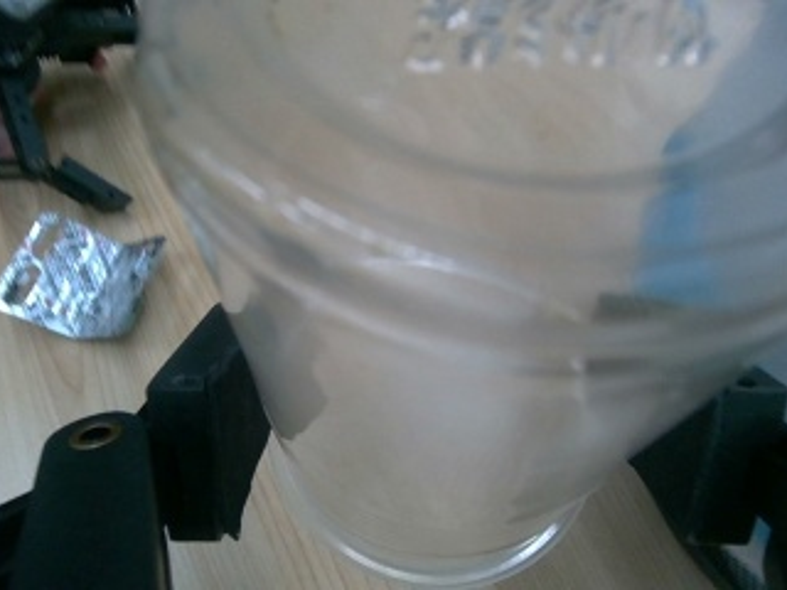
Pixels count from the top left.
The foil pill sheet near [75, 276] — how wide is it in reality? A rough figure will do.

I'd put it at 7 centimeters.

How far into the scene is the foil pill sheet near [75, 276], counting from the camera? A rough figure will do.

It's about 28 centimeters away.

